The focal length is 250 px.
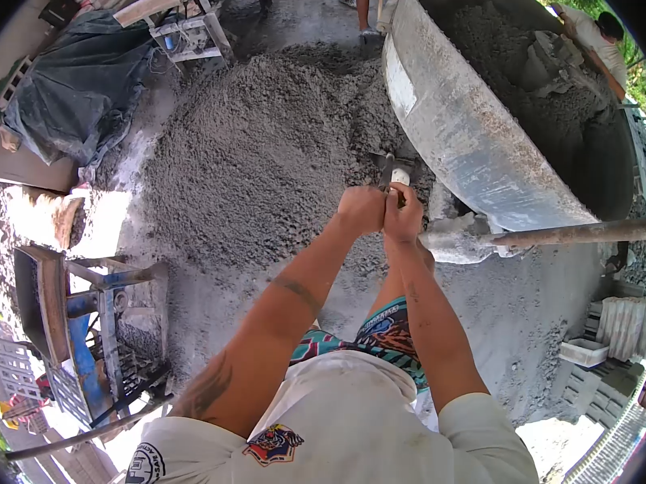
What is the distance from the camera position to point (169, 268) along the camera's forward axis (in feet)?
4.886

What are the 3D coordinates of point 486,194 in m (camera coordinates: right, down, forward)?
(0.594, -0.177, 0.755)

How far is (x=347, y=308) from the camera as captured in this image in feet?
4.865

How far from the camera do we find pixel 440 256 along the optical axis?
1110 millimetres

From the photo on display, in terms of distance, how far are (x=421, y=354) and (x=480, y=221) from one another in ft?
2.518

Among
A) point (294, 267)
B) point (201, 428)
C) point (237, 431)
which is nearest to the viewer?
point (201, 428)

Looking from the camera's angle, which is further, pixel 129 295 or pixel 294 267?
pixel 129 295

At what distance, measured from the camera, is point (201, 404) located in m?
0.193

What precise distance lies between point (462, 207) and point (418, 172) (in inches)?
11.21

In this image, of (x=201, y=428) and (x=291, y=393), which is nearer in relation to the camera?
(x=201, y=428)

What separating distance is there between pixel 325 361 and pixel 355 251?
37.55 inches

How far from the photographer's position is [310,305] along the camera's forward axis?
0.356 metres

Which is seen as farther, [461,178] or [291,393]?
[461,178]

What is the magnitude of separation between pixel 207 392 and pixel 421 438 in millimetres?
250

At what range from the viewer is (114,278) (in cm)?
96.8

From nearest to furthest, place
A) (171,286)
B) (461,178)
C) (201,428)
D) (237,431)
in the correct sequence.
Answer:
(201,428) < (237,431) < (461,178) < (171,286)

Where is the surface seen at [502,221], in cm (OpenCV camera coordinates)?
(74.9, -9.2, 84.3)

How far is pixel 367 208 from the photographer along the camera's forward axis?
472 millimetres

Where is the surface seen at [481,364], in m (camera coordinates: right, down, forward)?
(1.202, 0.906, 1.426)

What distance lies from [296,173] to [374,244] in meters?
0.575

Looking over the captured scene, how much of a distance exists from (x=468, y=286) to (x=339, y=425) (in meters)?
1.625

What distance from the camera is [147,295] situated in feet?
4.967

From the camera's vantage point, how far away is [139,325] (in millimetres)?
1518
